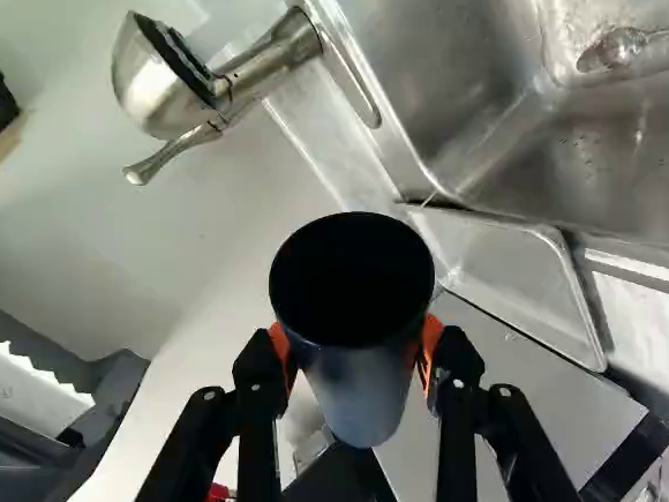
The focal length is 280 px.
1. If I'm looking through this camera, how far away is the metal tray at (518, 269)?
339 mm
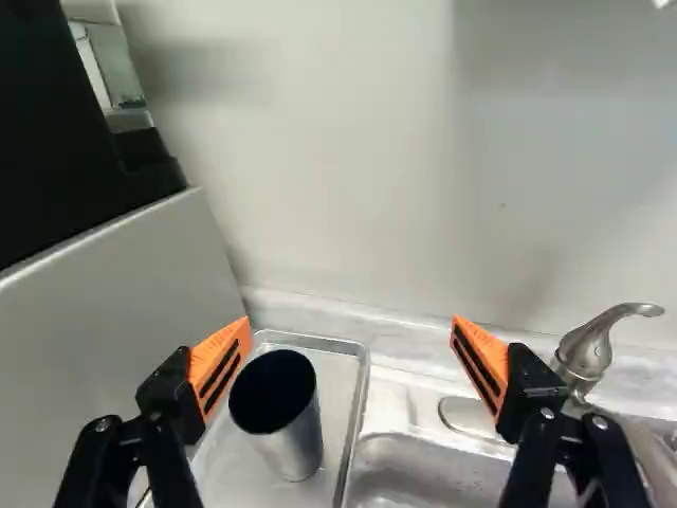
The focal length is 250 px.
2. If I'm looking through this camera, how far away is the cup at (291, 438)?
248 mm
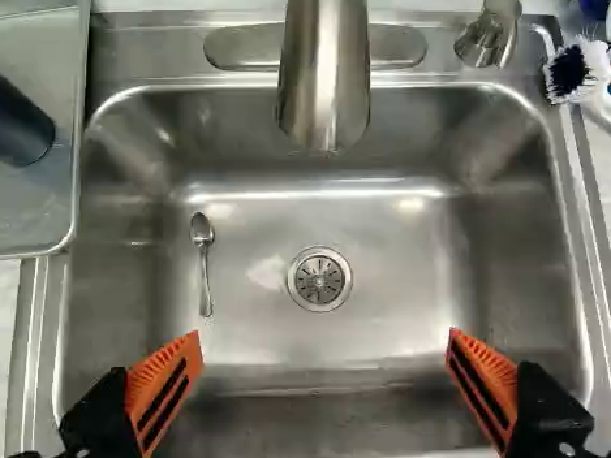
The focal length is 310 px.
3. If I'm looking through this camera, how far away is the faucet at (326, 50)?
157 mm
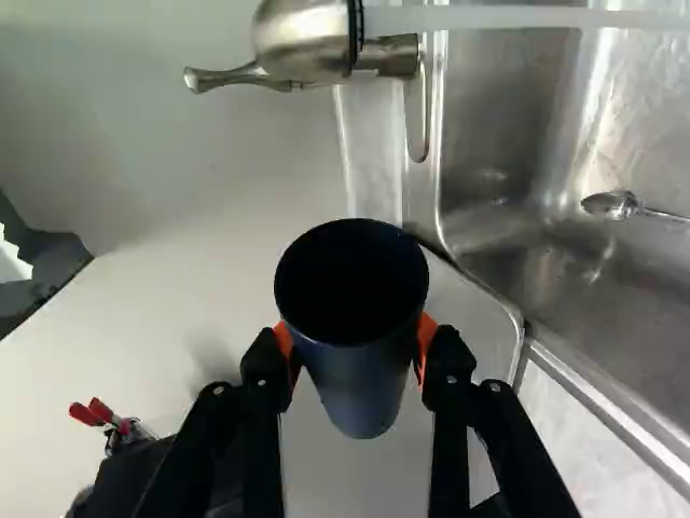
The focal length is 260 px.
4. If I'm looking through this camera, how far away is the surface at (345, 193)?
494 mm
